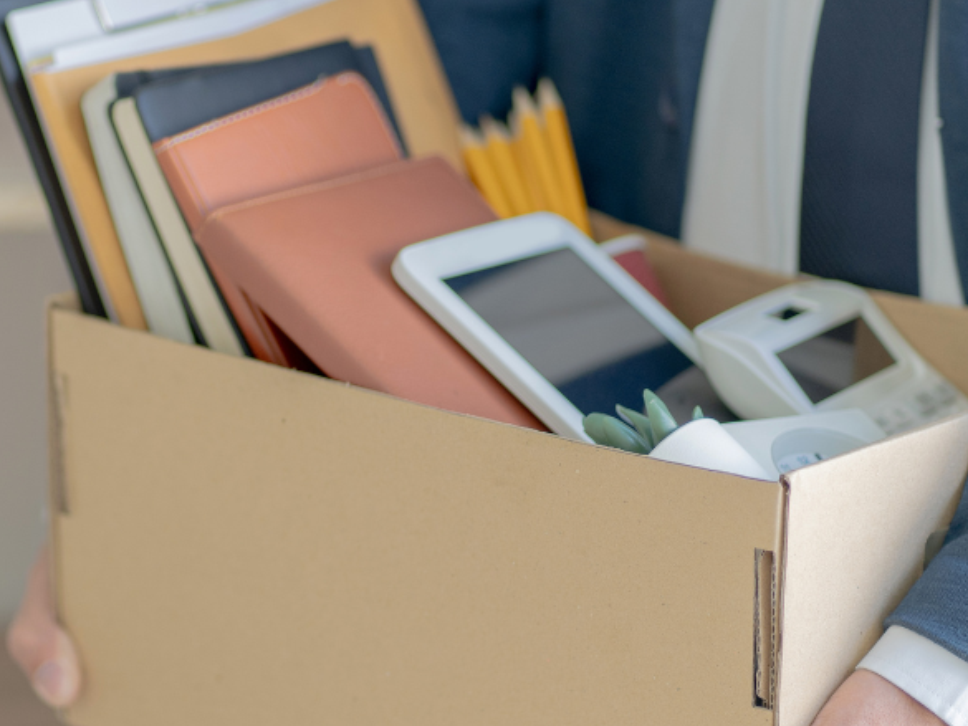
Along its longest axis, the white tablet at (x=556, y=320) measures 0.191 m.
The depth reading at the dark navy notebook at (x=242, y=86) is 1.192 m.
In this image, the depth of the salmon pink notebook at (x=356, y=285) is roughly 1.114 m.
